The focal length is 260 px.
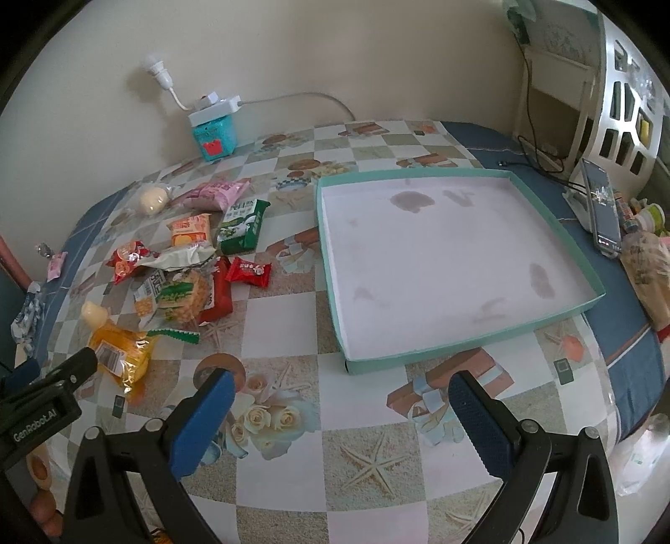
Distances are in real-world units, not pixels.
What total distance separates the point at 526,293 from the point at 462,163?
0.881 feet

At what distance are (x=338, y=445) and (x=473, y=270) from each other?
7.91 inches

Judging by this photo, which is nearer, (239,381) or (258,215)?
(239,381)

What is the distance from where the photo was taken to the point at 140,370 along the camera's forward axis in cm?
18.0

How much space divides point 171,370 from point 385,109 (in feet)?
2.093

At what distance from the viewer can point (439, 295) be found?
0.724ft

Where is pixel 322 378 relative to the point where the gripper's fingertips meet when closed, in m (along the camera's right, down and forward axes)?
(-0.014, 0.028, 0.061)

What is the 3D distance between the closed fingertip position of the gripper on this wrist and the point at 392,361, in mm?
59

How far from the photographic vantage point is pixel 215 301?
0.209 meters

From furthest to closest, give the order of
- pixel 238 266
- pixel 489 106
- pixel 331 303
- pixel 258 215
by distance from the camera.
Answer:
1. pixel 489 106
2. pixel 258 215
3. pixel 238 266
4. pixel 331 303

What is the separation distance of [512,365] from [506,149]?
0.495 metres

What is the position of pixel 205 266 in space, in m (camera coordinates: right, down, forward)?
(-0.123, -0.026, 0.214)

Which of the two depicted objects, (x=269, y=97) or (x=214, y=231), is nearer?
(x=214, y=231)

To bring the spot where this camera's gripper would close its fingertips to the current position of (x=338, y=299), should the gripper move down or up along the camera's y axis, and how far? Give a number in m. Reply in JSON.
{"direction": "up", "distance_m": 0.033}

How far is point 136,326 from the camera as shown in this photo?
23.3 centimetres

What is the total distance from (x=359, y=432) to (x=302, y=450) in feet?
0.143

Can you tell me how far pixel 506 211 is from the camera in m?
0.282

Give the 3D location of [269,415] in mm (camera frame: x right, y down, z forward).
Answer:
(-54, 92, 176)

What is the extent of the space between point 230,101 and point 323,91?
20.1 centimetres

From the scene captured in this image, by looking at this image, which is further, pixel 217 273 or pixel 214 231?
pixel 214 231

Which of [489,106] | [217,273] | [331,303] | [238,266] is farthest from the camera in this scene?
[489,106]

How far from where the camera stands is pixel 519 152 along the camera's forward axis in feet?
1.331

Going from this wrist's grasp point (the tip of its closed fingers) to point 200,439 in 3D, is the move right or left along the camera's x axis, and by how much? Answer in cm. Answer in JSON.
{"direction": "left", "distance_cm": 5.0}

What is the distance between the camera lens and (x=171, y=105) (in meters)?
0.380

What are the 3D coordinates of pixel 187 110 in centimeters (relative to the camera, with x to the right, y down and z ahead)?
(-33.3, -40.6, 38.1)

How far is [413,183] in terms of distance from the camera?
31.3cm

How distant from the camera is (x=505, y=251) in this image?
0.243m
